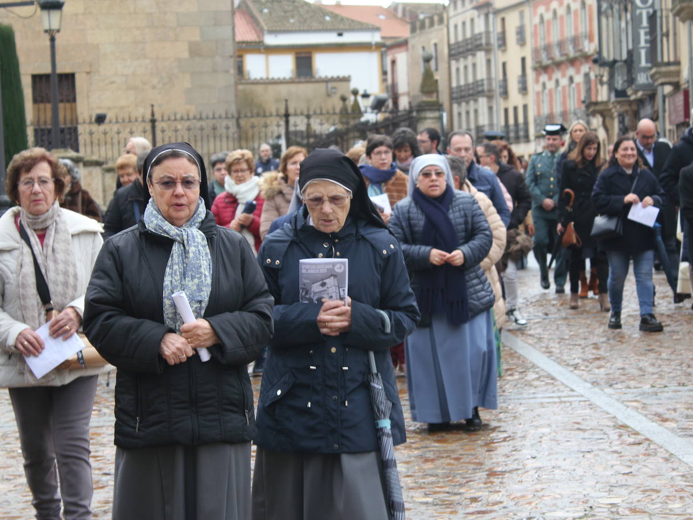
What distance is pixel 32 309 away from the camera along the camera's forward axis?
19.1 feet

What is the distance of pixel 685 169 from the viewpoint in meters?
9.93

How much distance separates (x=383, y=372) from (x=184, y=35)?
25704mm

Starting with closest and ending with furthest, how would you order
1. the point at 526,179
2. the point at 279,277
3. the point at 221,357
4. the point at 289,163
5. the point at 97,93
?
1. the point at 221,357
2. the point at 279,277
3. the point at 289,163
4. the point at 526,179
5. the point at 97,93

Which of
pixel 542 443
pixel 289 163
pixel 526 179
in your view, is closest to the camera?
pixel 542 443

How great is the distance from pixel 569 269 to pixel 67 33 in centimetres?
1833

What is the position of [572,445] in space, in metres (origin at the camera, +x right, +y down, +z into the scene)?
(1.41, 1.15, 7.48)

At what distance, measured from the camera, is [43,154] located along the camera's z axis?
597 cm

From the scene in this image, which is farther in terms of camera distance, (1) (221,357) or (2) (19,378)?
(2) (19,378)

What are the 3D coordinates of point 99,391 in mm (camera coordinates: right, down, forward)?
(-2171, 1153, 10584)

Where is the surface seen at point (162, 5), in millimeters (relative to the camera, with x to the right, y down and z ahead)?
(-4499, -6228, 29512)

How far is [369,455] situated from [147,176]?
1.42 meters

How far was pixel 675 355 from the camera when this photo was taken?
1067cm

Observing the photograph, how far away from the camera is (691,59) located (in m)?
26.1

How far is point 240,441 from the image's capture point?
438 cm

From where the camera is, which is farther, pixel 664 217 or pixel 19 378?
pixel 664 217

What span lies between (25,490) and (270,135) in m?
32.8

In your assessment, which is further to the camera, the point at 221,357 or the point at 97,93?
the point at 97,93

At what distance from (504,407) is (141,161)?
10.6 ft

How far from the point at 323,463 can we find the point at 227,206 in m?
6.70

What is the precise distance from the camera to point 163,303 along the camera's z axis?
431 centimetres

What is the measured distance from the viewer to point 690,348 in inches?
434

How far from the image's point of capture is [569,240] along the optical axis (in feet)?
46.9
